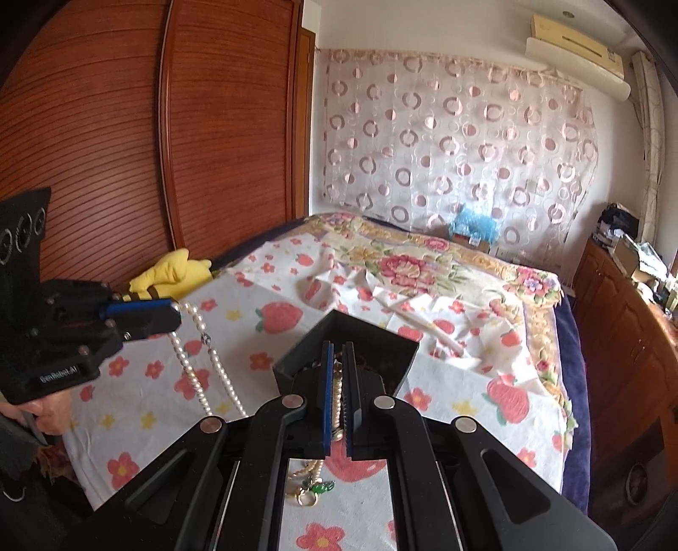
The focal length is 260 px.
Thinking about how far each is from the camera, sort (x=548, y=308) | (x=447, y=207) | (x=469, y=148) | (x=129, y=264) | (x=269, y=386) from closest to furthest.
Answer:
1. (x=269, y=386)
2. (x=129, y=264)
3. (x=548, y=308)
4. (x=469, y=148)
5. (x=447, y=207)

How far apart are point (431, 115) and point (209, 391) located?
207.6cm

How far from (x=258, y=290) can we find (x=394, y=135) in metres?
1.85

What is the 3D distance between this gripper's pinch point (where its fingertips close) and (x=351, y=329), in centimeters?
22.2

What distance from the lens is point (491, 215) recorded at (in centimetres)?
171.2

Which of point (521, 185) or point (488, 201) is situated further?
point (488, 201)

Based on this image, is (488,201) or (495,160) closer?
(495,160)

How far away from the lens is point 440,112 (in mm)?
1508

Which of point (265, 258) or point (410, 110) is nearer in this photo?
point (265, 258)

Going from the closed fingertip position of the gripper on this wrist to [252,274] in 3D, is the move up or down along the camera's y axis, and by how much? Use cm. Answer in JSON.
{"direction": "up", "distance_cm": 7.4}

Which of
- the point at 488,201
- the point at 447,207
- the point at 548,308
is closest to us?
the point at 548,308

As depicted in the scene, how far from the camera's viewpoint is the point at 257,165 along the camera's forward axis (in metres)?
1.09

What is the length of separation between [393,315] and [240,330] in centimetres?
56.3

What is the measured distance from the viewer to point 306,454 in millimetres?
67

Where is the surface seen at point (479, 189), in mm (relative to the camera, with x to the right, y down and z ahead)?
(1078, -734, 1677)

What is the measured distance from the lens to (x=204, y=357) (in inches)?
13.36

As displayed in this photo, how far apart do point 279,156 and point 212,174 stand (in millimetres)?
421

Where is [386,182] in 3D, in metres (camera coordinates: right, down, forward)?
(0.395, -0.847, 2.002)

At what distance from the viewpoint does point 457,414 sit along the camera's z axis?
27.6cm

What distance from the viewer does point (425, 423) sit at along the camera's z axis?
0.232 feet

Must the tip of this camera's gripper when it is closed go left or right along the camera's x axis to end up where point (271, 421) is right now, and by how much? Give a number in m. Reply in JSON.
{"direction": "left", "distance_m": 0.021}

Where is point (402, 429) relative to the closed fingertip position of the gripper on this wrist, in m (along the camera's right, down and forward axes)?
(0.018, 0.006, -0.063)

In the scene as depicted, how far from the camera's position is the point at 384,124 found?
1.76 meters

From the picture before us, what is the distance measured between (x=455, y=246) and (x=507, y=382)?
36.69 inches

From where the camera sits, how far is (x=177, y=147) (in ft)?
2.32

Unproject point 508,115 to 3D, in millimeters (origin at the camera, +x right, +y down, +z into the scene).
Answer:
(1212, -1209, 1255)

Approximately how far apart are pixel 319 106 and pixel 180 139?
1.65 m
